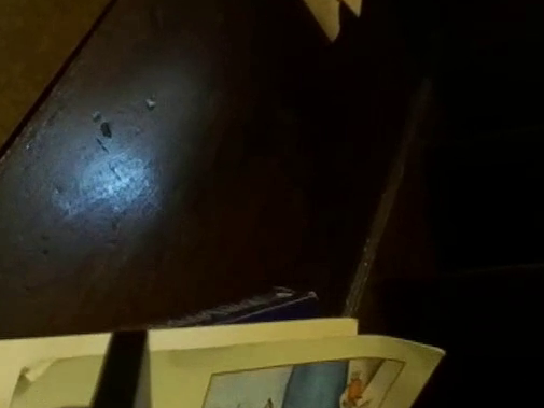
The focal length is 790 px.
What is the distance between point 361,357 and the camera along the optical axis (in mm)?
310

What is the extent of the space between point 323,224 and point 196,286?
124 millimetres

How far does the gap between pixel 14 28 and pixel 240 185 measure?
14.1cm

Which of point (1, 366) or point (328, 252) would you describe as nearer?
point (1, 366)

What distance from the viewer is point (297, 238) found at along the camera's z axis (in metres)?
0.435

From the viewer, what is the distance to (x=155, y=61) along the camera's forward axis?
35.9 centimetres

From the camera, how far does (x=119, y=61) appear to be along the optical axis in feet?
1.113

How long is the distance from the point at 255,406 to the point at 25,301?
9.2 centimetres

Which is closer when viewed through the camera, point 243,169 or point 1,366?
point 1,366

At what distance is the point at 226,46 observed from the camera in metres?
0.405

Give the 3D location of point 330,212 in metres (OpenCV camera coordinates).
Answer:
(0.033, 0.006, 0.467)

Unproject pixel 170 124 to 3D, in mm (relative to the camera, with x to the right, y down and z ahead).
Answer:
(-47, -36, 361)

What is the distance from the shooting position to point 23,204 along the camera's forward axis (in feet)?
0.942

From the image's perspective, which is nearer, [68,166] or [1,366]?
[1,366]

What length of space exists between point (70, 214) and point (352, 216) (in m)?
0.227

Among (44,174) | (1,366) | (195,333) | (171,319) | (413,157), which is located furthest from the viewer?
(413,157)

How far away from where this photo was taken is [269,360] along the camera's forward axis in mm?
266

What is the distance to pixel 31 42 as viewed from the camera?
30.4cm

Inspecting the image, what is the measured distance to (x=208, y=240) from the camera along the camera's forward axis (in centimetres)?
37.1

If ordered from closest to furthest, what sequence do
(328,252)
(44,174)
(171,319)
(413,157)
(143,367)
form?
(143,367) → (44,174) → (171,319) → (328,252) → (413,157)

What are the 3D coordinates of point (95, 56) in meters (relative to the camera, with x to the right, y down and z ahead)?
(-0.074, -0.061, 0.328)

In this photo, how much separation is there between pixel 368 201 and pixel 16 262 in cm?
27.7

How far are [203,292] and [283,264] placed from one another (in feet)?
0.232
